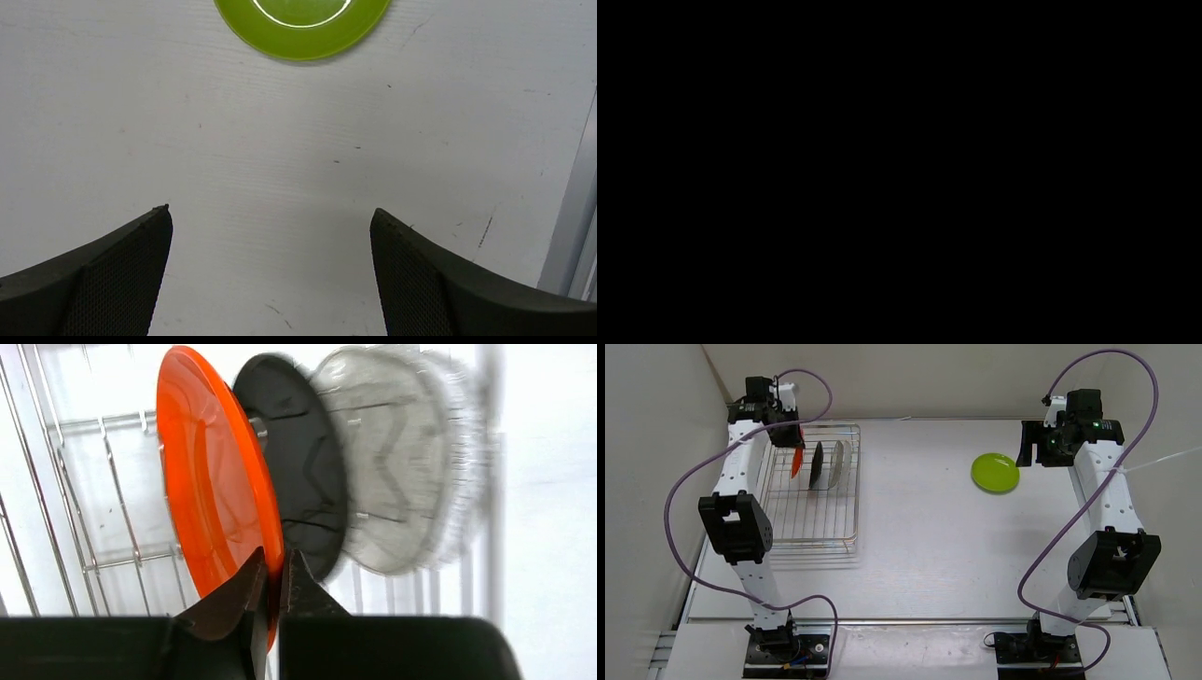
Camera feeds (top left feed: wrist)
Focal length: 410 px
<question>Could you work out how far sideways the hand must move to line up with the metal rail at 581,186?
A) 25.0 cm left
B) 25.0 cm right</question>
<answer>B</answer>
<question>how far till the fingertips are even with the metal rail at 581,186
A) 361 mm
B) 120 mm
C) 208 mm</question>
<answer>B</answer>
